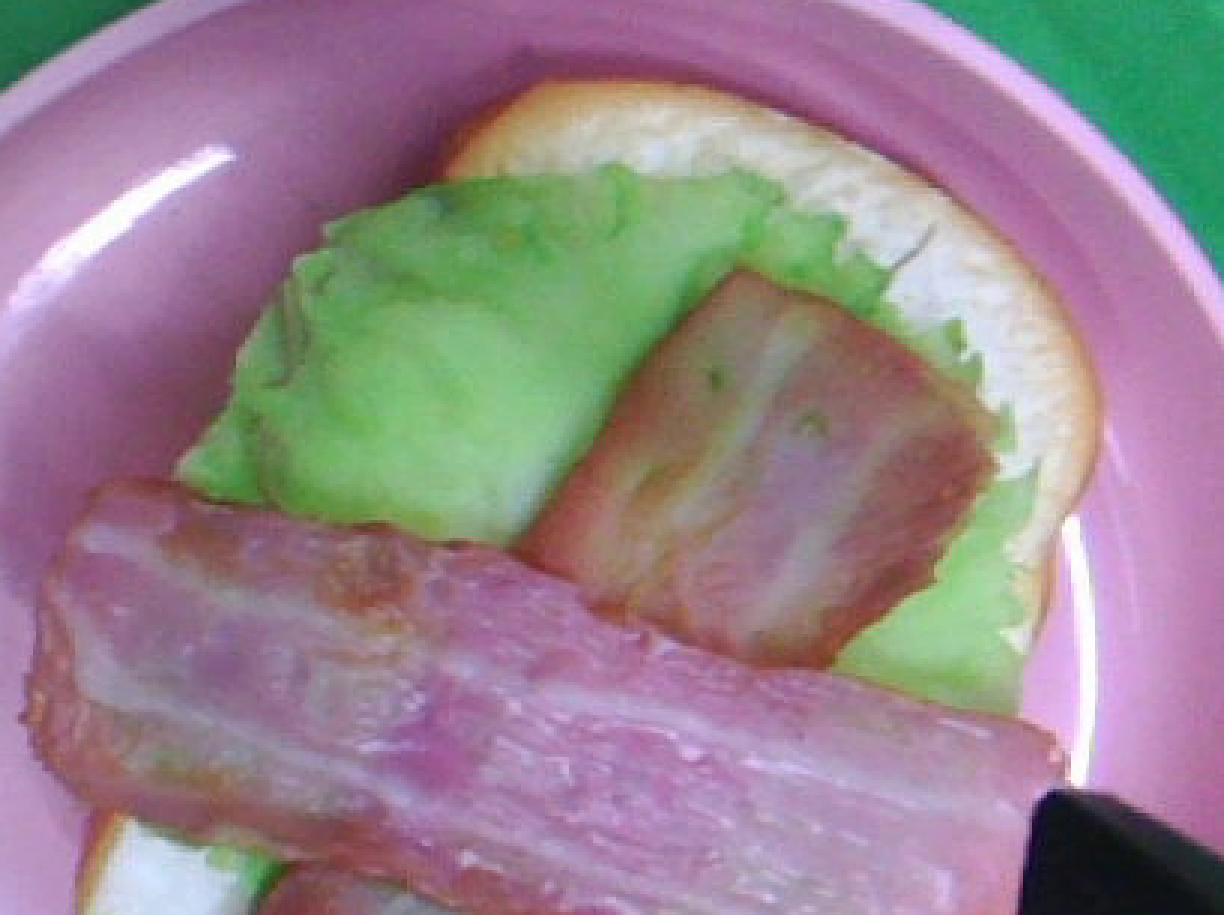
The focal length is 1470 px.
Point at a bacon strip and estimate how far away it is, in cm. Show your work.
Pixel: (366, 701)
Edge pixels: (479, 913), (580, 603)
Size in the image = √((580 - 479)² + (913 - 603)²) = 326 px
Physical size ≈ 4.1 cm
Distance = focal length · physical size / size in the image = 1470 · 4.1 / 326 = 18.5 cm
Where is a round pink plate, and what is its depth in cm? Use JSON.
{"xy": [19, 336], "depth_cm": 18.8}
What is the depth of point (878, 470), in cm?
18.1
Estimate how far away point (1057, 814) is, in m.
0.112
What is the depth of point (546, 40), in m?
0.179
